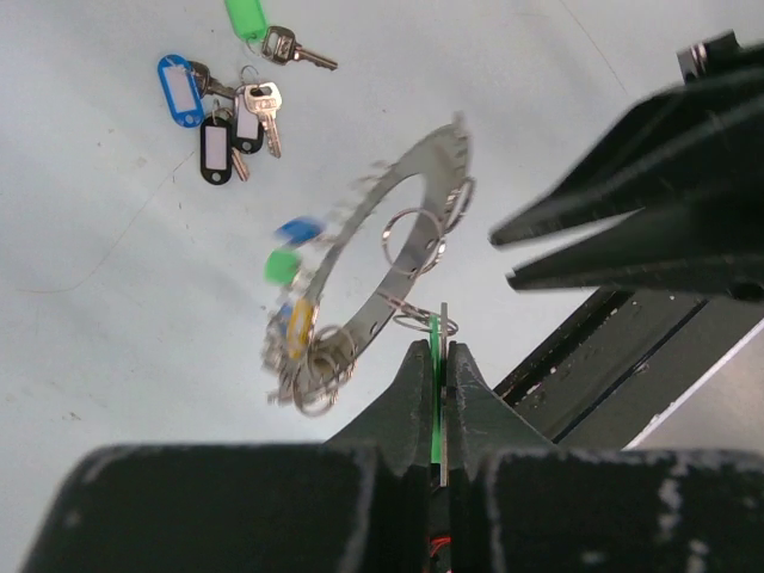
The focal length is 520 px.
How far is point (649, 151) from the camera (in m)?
0.167
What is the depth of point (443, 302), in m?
0.438
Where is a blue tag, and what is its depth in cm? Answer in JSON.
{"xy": [174, 71], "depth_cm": 35.5}
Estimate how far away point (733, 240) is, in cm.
14.9
